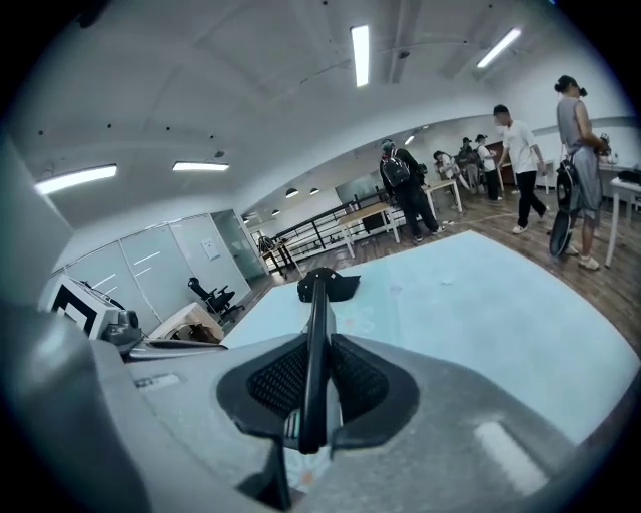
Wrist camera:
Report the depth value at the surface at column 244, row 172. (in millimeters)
3638 mm or so.

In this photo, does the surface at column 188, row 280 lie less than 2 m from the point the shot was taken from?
nope

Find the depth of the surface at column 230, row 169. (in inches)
Around 143.5 in.

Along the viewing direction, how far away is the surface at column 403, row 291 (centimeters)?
Estimated at 45.3 cm.

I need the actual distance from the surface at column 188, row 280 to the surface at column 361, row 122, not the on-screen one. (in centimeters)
It's about 501.5 cm.

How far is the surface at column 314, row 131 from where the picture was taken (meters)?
2.970 m.

